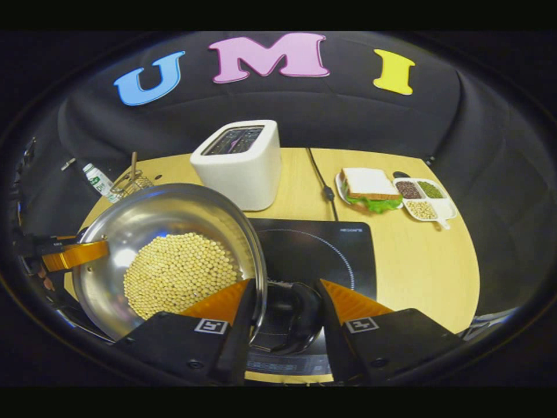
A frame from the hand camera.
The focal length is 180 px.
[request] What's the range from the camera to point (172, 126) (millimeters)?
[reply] I'd say 550 mm.
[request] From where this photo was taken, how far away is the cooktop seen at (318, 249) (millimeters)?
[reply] 221 mm, roughly.
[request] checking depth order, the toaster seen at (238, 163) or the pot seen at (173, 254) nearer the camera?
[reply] The pot sits closer.
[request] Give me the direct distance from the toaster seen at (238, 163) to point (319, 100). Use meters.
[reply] 0.456 m
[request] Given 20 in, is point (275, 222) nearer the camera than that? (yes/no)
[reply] yes
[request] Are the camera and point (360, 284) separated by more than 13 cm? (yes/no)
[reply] yes
